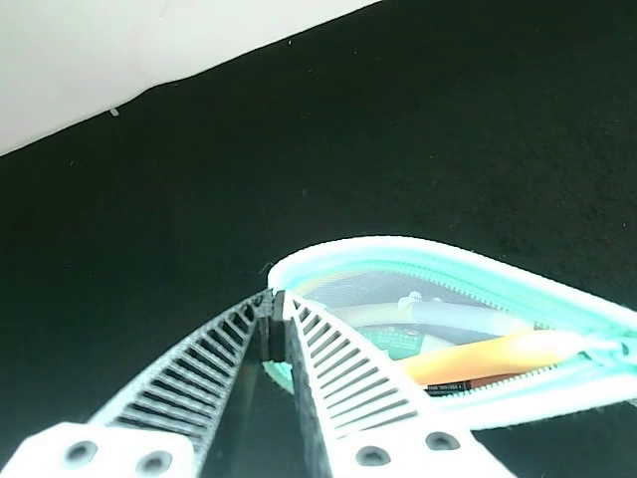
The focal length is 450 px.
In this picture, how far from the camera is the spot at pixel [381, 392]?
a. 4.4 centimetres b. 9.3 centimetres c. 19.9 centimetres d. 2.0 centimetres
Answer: b. 9.3 centimetres
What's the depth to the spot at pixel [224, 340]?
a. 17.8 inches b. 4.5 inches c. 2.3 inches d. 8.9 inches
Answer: b. 4.5 inches
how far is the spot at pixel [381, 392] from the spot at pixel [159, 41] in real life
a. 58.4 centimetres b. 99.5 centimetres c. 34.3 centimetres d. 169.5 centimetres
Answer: c. 34.3 centimetres
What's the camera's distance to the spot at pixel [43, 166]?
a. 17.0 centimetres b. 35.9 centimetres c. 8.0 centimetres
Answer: b. 35.9 centimetres
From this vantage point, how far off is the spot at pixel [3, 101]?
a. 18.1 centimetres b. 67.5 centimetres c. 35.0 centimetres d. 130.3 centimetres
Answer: c. 35.0 centimetres
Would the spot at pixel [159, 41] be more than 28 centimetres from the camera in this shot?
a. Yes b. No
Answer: a. Yes
